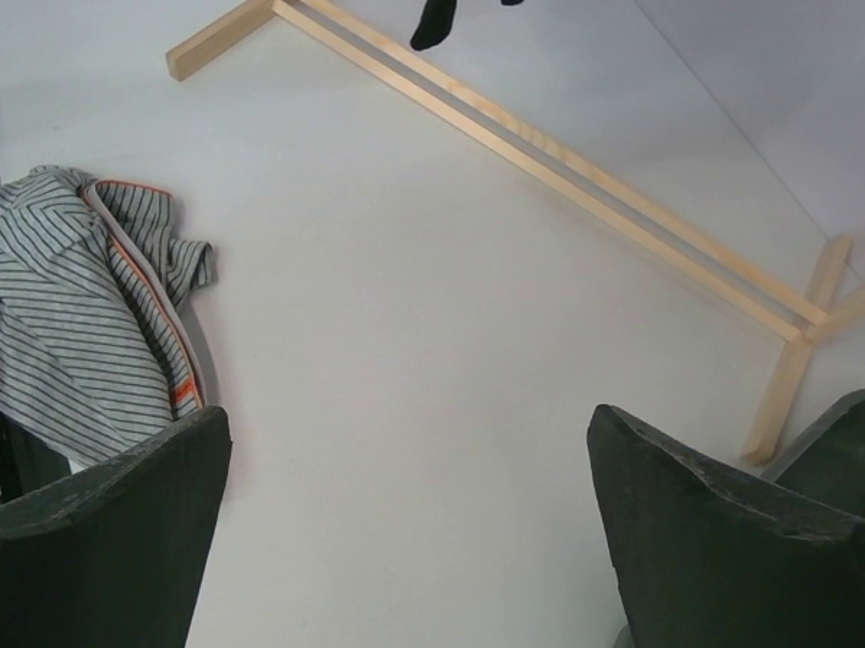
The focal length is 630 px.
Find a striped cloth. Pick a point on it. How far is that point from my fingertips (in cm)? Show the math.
Where the fingertips would meet: pixel (409, 417), depth ≈ 14.9 cm
Striped cloth: pixel (72, 354), depth ≈ 40.6 cm
Ahead = object depth − fingertip depth = 40.6 − 14.9 = 25.7 cm
Right of the fingertips ≈ -22.4 cm
Down from the fingertips ≈ -1.2 cm
Distance = √(ahead² + right² + down²) = √(25.7² + (-22.4)² + (-1.2)²) = 34.1 cm
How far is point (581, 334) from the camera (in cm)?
50.9
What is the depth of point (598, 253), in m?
0.552
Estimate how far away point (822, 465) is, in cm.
47.1
